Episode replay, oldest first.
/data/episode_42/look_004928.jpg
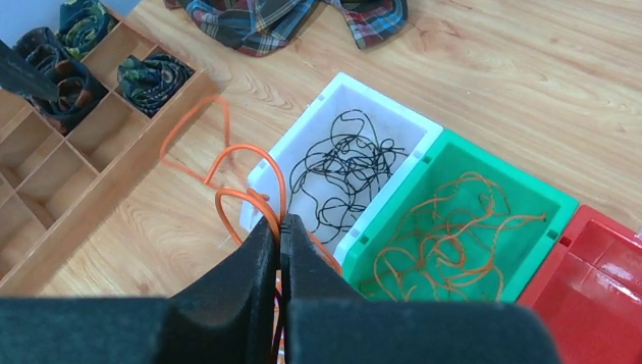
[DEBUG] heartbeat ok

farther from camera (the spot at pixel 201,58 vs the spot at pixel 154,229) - The spot at pixel 201,58
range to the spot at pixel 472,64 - 50.5 cm
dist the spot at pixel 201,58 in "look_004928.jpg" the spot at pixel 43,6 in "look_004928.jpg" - 24.7 cm
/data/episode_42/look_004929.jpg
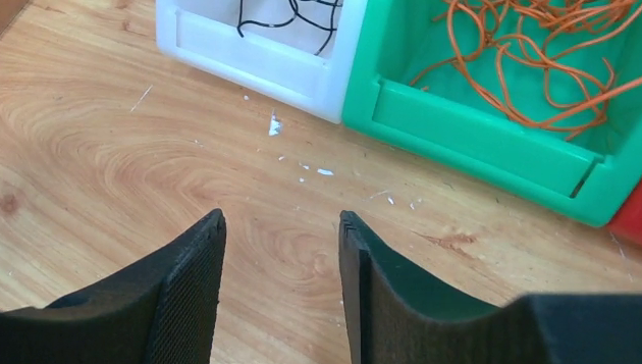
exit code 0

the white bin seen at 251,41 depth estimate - 22.1 cm
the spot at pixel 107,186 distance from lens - 25.7 cm
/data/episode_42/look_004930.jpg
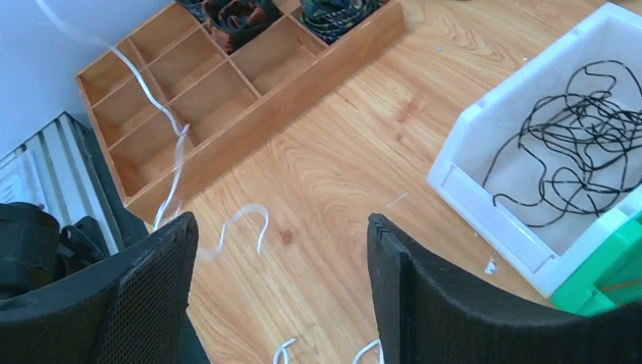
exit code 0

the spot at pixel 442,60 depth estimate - 44.8 cm
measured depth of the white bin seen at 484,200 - 32.0 cm
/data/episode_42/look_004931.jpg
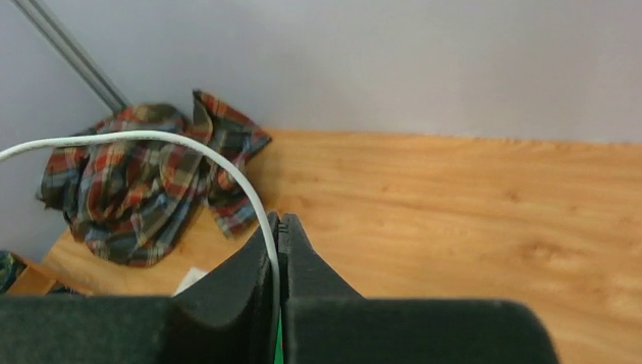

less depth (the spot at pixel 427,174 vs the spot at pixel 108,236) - The spot at pixel 427,174
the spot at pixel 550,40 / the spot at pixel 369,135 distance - 26.9 cm
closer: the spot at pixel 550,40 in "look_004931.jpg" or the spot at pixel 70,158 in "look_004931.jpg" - The spot at pixel 550,40 in "look_004931.jpg"
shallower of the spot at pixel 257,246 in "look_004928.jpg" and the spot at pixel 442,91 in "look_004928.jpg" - The spot at pixel 257,246 in "look_004928.jpg"
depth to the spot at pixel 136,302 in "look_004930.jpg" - 9.3 cm
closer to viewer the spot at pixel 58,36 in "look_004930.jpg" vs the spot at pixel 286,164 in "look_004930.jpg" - The spot at pixel 286,164 in "look_004930.jpg"
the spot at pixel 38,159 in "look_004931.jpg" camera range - 75.3 cm
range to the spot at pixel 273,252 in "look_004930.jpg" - 40.4 cm
